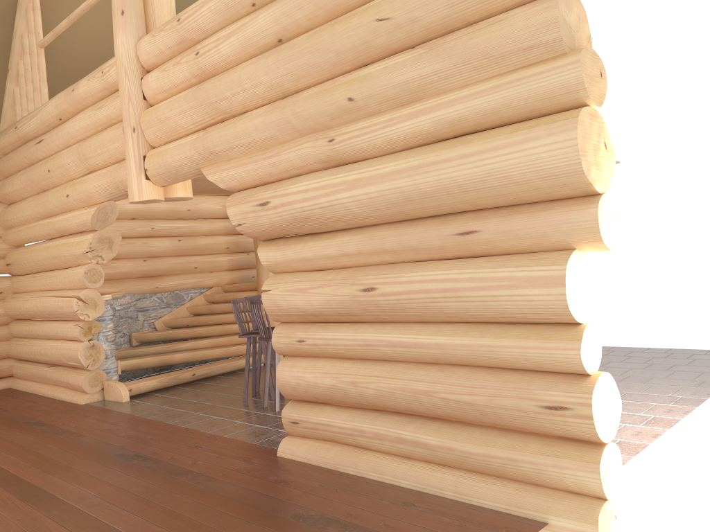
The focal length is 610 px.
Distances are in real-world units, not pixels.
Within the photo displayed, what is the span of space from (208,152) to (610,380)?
14.1 ft

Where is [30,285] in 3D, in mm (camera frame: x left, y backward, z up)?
(5399, -10219, -317)

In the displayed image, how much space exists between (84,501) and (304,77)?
12.6ft

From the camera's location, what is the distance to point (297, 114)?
5.17 metres

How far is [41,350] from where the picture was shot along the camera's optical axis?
9681mm

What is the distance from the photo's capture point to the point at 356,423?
4926mm

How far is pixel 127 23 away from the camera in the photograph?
23.2 ft

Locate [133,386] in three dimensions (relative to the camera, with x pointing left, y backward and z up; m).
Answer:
(3.16, -8.77, -1.73)

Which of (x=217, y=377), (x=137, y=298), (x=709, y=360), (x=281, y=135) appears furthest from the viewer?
(x=137, y=298)

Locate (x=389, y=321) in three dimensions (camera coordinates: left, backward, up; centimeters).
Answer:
(-26, -475, -43)

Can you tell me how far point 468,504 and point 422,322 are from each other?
128 centimetres

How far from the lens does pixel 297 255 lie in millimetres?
5406

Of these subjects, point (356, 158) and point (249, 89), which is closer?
point (356, 158)

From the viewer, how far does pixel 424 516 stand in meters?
3.96

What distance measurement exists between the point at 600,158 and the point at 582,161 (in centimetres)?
26

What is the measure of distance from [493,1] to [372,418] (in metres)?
3.13

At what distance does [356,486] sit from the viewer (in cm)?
459

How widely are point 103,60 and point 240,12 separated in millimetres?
6544

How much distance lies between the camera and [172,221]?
11183mm

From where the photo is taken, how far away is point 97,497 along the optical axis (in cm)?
484

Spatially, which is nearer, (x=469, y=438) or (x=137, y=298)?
(x=469, y=438)

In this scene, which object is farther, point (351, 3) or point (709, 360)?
point (709, 360)

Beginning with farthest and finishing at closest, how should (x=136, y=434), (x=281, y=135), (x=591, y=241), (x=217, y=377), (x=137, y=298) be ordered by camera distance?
(x=137, y=298), (x=217, y=377), (x=136, y=434), (x=281, y=135), (x=591, y=241)
